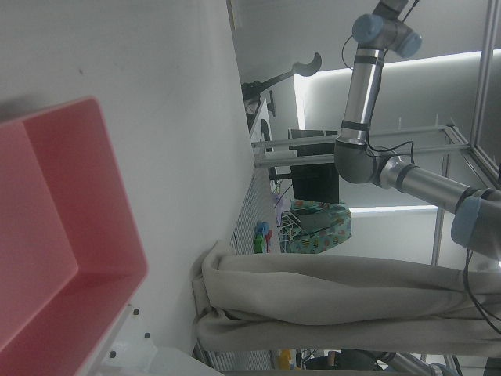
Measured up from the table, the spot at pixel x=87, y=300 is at 2.0 inches.
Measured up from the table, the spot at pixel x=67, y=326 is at 2.0 inches.
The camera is 13.6 inches above the table.
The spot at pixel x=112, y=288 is 2.8 inches above the table.
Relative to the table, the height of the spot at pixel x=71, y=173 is 1.7 inches.
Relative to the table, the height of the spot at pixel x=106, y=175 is 3.5 inches.
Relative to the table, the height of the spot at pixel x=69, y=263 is 0.0 inches.
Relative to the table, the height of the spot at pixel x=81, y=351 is 3.6 inches.
